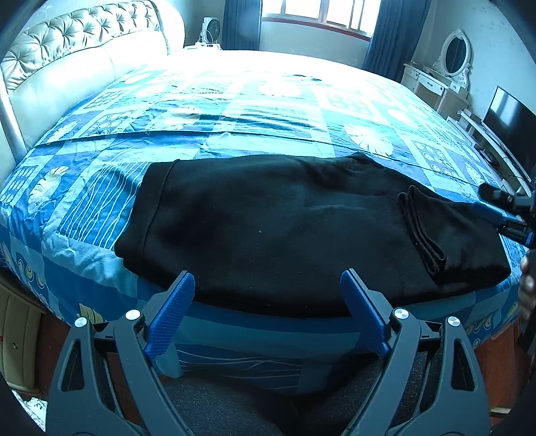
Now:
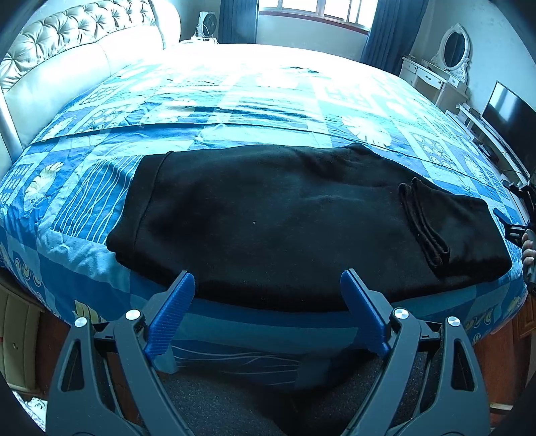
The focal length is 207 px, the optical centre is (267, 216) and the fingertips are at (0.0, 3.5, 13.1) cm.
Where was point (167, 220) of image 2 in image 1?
[175, 228]
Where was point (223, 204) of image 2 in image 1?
[229, 214]
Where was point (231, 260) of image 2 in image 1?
[236, 267]
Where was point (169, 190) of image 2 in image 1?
[176, 198]
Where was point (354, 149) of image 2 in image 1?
[357, 159]
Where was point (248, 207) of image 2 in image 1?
[253, 217]
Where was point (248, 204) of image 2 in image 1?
[253, 214]
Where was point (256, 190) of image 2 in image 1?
[260, 200]
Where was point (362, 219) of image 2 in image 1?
[364, 227]
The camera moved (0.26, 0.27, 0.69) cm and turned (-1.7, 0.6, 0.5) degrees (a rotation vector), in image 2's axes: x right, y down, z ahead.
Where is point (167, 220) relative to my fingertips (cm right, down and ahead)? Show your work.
Match in image 1: (175, 228)
Lens distortion: small
Corrected for the turn = (175, 228) rotated by (1.7, -0.6, -0.5) degrees = (173, 223)
Disparity in x = 173 - 167 = 6 px, too small to triangulate
Depth by eye: about 17.2 cm
Right of the camera: about -9.1 cm
Down from the camera: about 0.4 cm
Offset = (right, down, depth) - fingertips = (-9.1, 0.4, 17.2) - (0.0, 3.5, 13.1) = (-9.1, -3.1, 4.1) cm
Would closing now pinch that exact spot? no
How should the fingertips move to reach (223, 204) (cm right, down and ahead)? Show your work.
Match in image 1: (229, 214)
Lens distortion: small
Corrected for the turn = (229, 214) rotated by (1.7, -0.6, -0.5) degrees = (227, 208)
Disparity in x = 227 - 223 = 4 px, too small to triangulate
Depth by eye: about 18.9 cm
Right of the camera = (x - centre x) * depth / focal length = (223 - 267) * 18.9 / 207 = -4.0 cm
Down from the camera = (y - centre y) * depth / focal length = (204 - 216) * 18.9 / 207 = -1.1 cm
Offset = (right, down, depth) - fingertips = (-4.0, -1.1, 18.9) - (0.0, 3.5, 13.1) = (-4.0, -4.6, 5.8) cm
Would closing now pinch that exact spot? no
